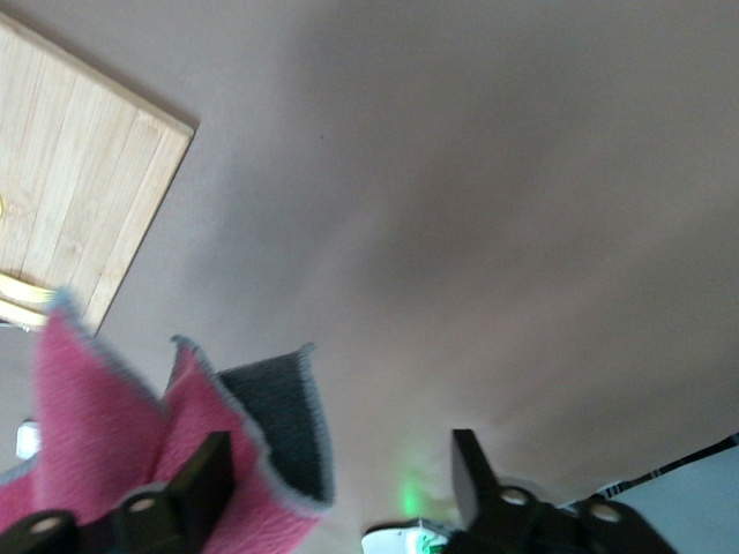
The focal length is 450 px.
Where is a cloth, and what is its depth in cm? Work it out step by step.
Position in the image: (113, 439)
Opposite edges: (37, 412), (329, 442)
Size in the image = sqrt((329 - 37)**2 + (442 - 412)**2) = 294 px
True size ~ 12.1 cm
Depth = focal length * true size / size in the image = 450 * 12.1 / 294 = 18.5 cm
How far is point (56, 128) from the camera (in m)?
0.35
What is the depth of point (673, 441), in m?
0.69
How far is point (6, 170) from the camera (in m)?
0.37
